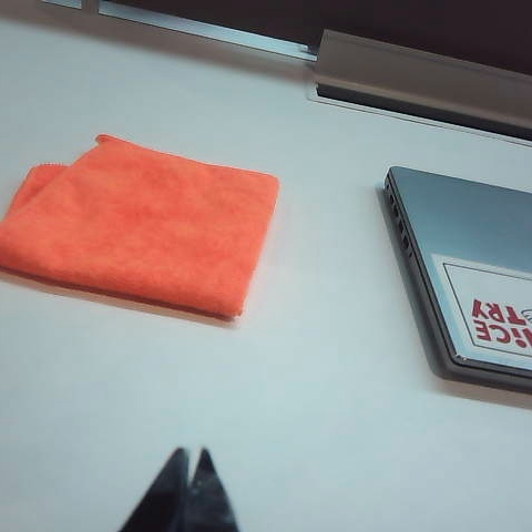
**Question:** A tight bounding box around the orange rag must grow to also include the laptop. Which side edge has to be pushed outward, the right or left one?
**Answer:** right

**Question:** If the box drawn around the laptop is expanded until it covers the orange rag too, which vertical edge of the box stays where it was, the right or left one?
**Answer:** right

